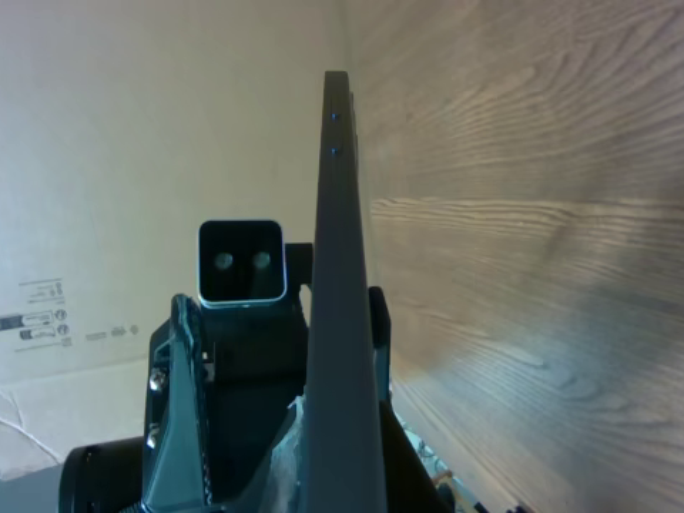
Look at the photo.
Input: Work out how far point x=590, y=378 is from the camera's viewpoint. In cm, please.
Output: 40.1 cm
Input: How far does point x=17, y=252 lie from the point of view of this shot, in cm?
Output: 74.6 cm
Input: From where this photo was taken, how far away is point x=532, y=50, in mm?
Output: 406 mm
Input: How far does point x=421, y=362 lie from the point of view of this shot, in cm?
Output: 74.7 cm
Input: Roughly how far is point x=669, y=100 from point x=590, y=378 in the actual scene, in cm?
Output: 23.6 cm
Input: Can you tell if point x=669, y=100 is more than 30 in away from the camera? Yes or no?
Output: no
